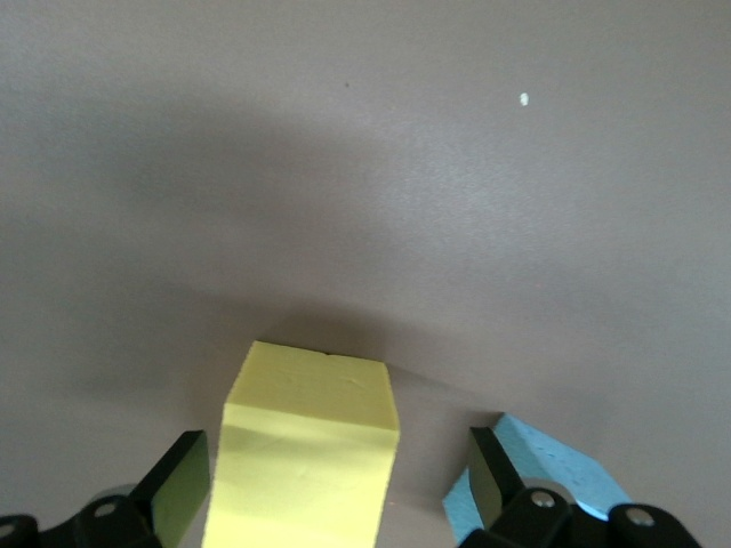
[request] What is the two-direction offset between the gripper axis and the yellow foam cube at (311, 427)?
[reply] 0.9 centimeters to the left, 0.9 centimeters up
